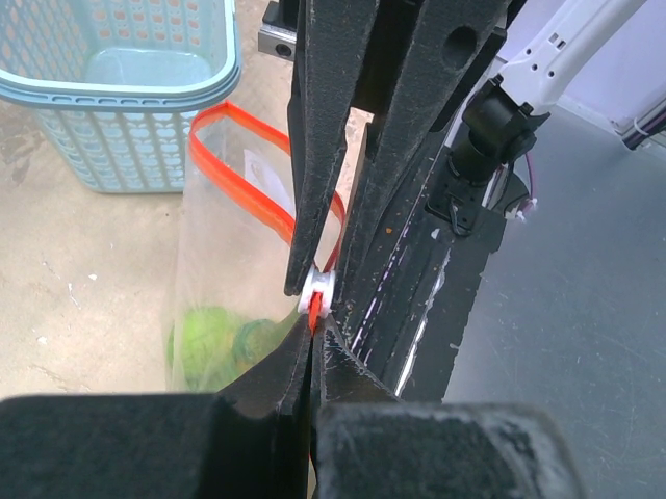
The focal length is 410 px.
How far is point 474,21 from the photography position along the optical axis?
90 mm

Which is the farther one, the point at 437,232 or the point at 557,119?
the point at 557,119

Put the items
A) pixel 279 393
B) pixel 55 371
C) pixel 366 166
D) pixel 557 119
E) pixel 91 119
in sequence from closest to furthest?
pixel 279 393
pixel 366 166
pixel 91 119
pixel 55 371
pixel 557 119

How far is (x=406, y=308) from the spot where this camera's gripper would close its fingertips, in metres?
0.333

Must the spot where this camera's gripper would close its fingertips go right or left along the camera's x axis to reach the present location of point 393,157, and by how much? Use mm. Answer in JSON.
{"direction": "right", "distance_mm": 23}

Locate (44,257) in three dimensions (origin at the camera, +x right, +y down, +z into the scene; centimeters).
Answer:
(-29.7, 0.4, 40.3)

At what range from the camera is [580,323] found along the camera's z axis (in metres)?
0.507

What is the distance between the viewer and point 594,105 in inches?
28.07

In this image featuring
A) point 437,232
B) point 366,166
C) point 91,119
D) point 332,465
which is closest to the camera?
point 332,465

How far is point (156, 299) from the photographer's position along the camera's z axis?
41.1 centimetres

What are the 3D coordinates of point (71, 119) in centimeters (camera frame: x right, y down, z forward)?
(-21.6, -10.8, 32.3)

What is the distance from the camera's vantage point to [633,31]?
1.992 feet

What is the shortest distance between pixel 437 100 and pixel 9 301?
44.4 cm

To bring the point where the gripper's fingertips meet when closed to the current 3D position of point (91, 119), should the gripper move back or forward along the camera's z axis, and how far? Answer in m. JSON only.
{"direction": "forward", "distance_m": 0.177}

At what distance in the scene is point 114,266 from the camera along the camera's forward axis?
16.35 inches

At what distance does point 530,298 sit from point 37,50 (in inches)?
23.72

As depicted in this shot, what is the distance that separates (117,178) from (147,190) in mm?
36

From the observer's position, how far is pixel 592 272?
1.803 ft

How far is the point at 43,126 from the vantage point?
0.338 m

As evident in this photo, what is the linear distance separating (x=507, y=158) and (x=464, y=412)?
20.39 inches

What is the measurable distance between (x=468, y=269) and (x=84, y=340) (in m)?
0.427

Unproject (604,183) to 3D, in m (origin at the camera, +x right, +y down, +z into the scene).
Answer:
(0.425, -0.111, 0.641)

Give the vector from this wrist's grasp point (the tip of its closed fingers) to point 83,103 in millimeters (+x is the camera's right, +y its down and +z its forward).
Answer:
(-179, -135, 146)

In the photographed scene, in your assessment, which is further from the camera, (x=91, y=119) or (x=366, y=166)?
(x=91, y=119)

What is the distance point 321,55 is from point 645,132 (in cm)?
80.7

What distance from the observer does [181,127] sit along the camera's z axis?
356mm

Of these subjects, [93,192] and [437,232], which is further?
[437,232]
